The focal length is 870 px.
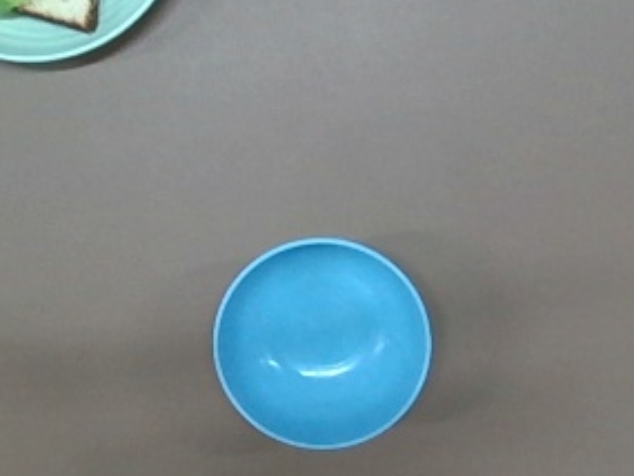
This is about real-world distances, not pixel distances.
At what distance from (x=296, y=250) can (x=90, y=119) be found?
0.525 ft

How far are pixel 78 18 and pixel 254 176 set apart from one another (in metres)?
0.145

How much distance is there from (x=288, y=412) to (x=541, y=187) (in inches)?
8.82

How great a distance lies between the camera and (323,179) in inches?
22.51

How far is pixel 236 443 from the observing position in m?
0.595

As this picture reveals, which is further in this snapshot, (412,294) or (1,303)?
(1,303)

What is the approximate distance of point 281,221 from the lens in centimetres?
57.5

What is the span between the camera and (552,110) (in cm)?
56.5

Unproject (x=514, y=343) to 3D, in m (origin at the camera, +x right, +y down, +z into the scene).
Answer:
(0.136, 0.073, 0.584)

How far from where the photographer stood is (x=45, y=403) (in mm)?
592

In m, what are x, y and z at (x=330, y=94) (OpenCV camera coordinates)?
(0.009, -0.092, 0.565)

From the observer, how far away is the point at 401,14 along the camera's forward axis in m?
0.558

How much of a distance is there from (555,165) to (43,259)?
0.345 metres

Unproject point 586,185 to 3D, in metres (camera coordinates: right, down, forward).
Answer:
(0.179, -0.034, 0.570)

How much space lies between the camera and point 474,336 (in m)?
0.584

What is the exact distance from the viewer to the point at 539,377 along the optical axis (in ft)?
1.927

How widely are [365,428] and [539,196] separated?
0.191m

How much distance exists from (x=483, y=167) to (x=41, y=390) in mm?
335

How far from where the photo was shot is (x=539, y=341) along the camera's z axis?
58.4 cm
